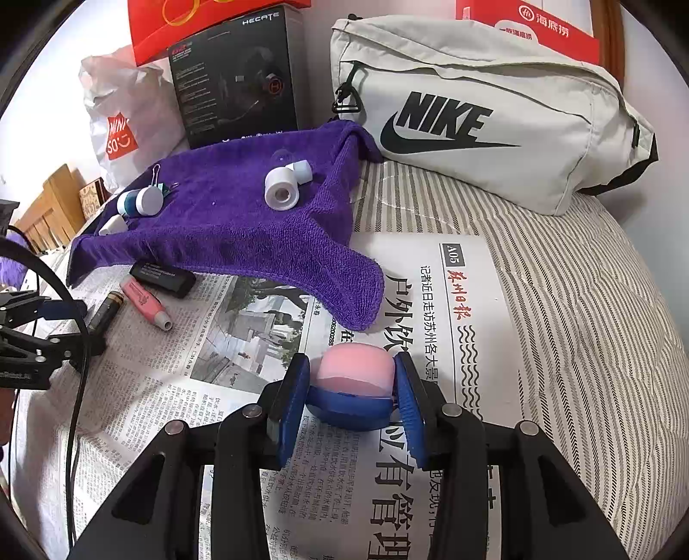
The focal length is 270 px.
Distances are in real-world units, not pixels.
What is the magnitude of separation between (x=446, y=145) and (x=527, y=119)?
0.288 ft

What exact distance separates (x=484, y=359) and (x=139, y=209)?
1.184ft

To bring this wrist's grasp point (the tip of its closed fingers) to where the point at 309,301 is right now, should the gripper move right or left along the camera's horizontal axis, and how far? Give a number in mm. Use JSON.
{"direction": "left", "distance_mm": 25}

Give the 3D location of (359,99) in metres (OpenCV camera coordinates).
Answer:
(0.011, -0.211, 0.233)

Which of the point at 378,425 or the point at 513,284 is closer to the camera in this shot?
the point at 378,425

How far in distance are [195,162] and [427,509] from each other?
44.3cm

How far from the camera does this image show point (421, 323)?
13.8 centimetres

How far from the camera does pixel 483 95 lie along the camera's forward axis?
167 millimetres

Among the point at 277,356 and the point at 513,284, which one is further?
the point at 513,284

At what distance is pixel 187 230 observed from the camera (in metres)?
0.154

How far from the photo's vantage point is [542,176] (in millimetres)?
182

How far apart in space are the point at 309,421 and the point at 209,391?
5.7 cm

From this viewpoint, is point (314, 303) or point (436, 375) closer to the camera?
point (436, 375)

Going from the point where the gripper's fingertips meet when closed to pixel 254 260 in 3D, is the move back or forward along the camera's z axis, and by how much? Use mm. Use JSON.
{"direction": "forward", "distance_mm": 30}

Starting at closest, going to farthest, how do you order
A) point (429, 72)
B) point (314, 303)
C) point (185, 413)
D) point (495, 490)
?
point (495, 490), point (185, 413), point (314, 303), point (429, 72)

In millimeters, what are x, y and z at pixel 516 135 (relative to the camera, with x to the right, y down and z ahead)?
(148, -140, 169)

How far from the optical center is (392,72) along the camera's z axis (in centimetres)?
20.2

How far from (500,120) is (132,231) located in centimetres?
33.4

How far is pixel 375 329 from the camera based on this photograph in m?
0.139

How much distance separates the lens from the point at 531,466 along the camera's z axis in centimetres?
4.7

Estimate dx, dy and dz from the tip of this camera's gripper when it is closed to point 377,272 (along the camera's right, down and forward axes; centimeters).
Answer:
(1.3, -4.7, 0.3)

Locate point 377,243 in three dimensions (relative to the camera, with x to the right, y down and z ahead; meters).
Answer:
(0.019, -0.034, 0.181)

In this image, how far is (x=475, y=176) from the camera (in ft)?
0.745

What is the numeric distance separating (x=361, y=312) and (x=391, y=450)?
6.7 cm

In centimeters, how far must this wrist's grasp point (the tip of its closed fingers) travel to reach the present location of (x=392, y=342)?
2.4

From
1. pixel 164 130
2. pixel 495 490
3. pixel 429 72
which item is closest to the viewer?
pixel 495 490

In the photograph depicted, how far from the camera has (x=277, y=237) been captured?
0.143 meters
